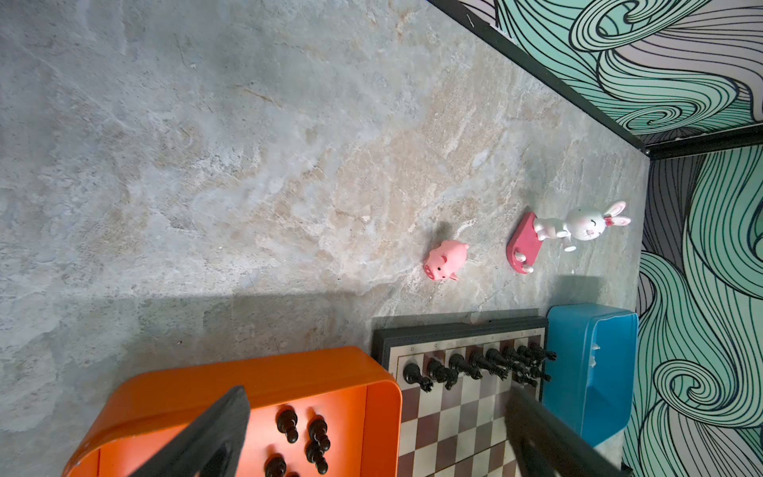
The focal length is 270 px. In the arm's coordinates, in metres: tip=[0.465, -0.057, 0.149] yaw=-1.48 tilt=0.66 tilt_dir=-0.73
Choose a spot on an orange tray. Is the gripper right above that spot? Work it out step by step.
Orange tray: pixel (335, 384)
Going straight down, the gripper lands at: (288, 308)
Offset right in the picture: about 0.019 m
Offset up in the picture: about -0.039 m
Picture right, in the arm's axes = (cos(yaw), sin(yaw)) = (cos(-1.48), sin(-1.48)) = (0.091, -0.996)
Picture up, in the arm's axes = (-sin(yaw), cos(yaw)) = (0.996, 0.091)
Move = offset right * picture right + offset up * picture up = 0.019 * (0.091, -0.996) + (-0.039) * (0.996, 0.091) = (-0.037, -0.022) m
New position = tip + move = (0.465, -0.057) + (-0.037, -0.022) = (0.428, -0.079) m
Length of the move = sqrt((-0.037)^2 + (-0.022)^2) = 0.043 m
Lined up (within 0.02 m)? 0.043 >= 0.02, so no
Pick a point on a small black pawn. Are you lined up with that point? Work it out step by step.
Small black pawn: pixel (411, 373)
Going straight down, the gripper lands at: (288, 308)
Offset right in the picture: about 0.107 m
Offset up in the picture: about -0.067 m
Picture right, in the arm's axes = (cos(yaw), sin(yaw)) = (cos(-1.48), sin(-1.48)) = (0.091, -0.996)
Picture up, in the arm's axes = (-sin(yaw), cos(yaw)) = (0.996, 0.091)
Move = offset right * picture right + offset up * picture up = 0.107 * (0.091, -0.996) + (-0.067) * (0.996, 0.091) = (-0.057, -0.113) m
New position = tip + move = (0.465, -0.057) + (-0.057, -0.113) = (0.408, -0.170) m
Length of the move = sqrt((-0.057)^2 + (-0.113)^2) = 0.127 m
Lined up (within 0.02 m)? 0.127 >= 0.02, so no
